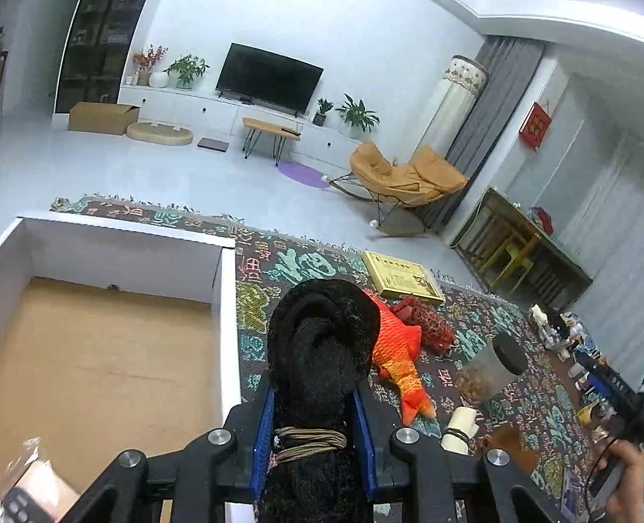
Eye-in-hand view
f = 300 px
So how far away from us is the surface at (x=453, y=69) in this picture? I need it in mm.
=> 2260 millimetres
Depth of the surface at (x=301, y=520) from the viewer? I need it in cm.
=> 7.0 centimetres
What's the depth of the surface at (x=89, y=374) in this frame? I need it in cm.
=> 24.8 centimetres
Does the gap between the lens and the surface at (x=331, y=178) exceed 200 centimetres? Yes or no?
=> yes
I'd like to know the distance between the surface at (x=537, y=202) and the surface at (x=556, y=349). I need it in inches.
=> 85.3 inches
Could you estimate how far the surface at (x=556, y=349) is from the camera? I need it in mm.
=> 977 millimetres
